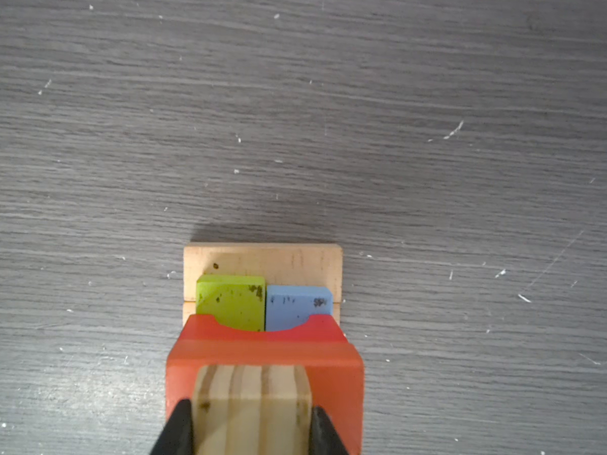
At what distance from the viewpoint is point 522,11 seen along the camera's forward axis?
0.175 metres

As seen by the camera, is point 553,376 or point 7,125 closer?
point 7,125

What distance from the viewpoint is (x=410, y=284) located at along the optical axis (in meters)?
0.181

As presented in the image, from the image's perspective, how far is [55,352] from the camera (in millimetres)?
163

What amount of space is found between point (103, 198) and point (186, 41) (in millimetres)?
82

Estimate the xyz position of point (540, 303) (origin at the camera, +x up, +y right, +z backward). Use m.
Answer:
(-0.036, 0.119, -0.189)

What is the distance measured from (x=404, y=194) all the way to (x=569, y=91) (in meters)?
0.091

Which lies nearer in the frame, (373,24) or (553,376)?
(373,24)

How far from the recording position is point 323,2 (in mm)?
163

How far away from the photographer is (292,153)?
0.551ft

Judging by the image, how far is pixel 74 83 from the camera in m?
0.153

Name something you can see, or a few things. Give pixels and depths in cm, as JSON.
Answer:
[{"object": "tan block", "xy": [250, 447], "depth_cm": 7.9}]

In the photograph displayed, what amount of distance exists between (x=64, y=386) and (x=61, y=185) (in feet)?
0.322

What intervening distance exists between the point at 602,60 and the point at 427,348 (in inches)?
6.12

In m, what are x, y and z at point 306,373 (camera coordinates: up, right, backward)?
(-0.040, 0.000, -0.101)

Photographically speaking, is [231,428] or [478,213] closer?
[231,428]

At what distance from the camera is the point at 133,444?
0.565 feet

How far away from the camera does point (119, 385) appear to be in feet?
0.553
